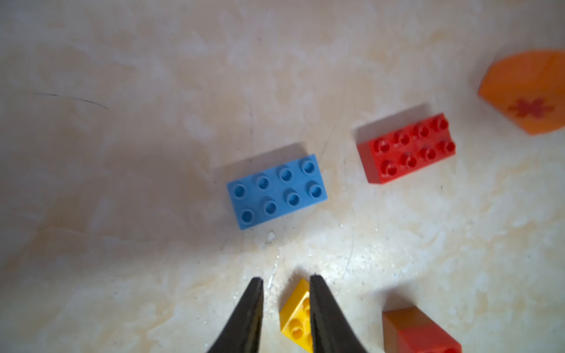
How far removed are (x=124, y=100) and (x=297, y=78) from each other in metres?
0.129

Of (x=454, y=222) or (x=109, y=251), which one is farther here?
(x=454, y=222)

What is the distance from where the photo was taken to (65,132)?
13.9 centimetres

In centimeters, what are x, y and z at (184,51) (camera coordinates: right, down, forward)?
(-7.6, -8.7, 14.8)

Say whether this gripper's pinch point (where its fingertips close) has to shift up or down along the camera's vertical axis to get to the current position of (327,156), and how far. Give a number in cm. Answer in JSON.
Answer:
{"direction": "up", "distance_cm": 6.4}

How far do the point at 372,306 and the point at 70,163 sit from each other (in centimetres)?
24.7

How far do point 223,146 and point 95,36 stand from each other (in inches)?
4.55

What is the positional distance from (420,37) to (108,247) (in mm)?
289

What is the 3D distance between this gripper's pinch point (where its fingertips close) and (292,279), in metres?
0.065

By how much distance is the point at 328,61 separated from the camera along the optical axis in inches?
6.29

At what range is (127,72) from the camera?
14.4 centimetres

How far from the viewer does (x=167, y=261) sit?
14.5 centimetres

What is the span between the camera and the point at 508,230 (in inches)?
6.88

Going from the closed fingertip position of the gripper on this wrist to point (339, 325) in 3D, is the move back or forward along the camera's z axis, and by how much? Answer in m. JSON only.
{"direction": "back", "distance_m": 0.031}

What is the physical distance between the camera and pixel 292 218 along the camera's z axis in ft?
0.510

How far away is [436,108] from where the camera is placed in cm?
16.9

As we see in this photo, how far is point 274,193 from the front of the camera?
135mm

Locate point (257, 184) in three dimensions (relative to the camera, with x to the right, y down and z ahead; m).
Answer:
(-0.019, 0.006, 0.130)

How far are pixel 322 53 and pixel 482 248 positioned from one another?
207mm

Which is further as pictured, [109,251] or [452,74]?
[452,74]

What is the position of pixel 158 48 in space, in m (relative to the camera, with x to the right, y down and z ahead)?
(-0.094, -0.087, 0.146)

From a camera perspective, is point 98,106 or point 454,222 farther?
point 454,222

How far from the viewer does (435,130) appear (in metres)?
0.149

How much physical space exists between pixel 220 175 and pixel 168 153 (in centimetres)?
4.0

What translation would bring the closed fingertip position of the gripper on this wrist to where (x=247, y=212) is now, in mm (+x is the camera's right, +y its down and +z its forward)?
(-25, -27, 37)
